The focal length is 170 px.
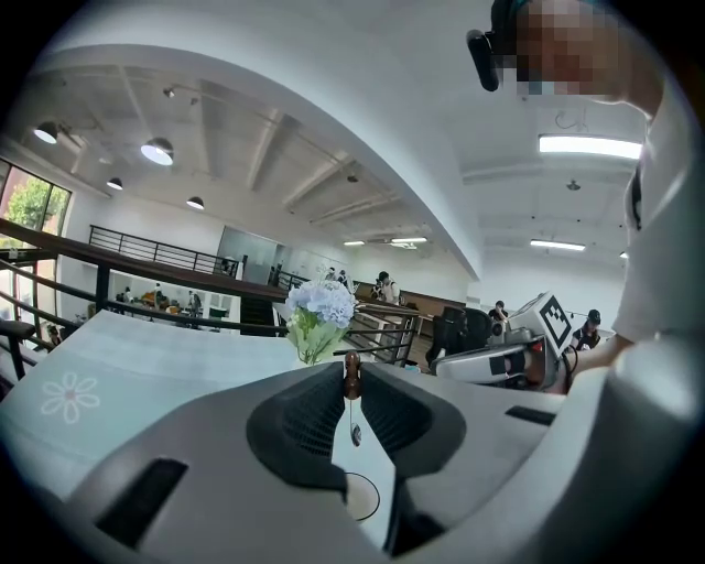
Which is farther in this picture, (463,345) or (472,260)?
(472,260)

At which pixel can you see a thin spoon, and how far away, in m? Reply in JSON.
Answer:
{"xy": [354, 384], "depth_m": 0.099}

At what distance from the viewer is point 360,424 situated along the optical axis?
1.231 ft

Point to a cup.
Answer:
(360, 496)

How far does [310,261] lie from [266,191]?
2.798 metres

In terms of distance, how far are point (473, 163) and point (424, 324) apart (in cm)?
443.6

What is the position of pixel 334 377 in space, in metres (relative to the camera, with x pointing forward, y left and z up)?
(0.094, 0.011, -0.059)

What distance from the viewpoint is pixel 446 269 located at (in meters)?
4.744

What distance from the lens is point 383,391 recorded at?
79 millimetres

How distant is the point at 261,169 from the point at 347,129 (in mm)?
3995

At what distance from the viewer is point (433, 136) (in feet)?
5.592

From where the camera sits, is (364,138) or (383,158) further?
(383,158)

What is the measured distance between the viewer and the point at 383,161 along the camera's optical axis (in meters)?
1.225

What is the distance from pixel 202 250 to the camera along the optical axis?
4339mm

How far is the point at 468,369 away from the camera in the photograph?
0.140 m

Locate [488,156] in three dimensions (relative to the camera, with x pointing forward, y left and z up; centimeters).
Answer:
(179.4, -212.9, 194.1)

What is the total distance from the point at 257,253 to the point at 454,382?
6564 millimetres

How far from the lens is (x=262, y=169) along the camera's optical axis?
141.12 inches

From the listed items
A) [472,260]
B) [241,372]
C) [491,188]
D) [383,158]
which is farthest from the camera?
[472,260]
